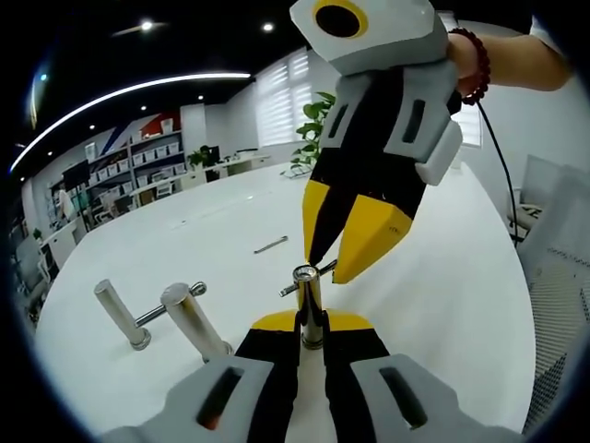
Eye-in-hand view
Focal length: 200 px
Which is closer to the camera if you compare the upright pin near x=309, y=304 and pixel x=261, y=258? the upright pin near x=309, y=304
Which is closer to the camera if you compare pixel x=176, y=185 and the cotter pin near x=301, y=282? the cotter pin near x=301, y=282
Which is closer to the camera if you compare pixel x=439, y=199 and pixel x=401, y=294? pixel x=401, y=294
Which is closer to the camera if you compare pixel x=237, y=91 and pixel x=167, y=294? pixel x=167, y=294
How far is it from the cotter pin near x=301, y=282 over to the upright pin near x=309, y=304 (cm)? 1.5 cm
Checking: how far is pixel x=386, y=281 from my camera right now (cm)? 17.0 cm
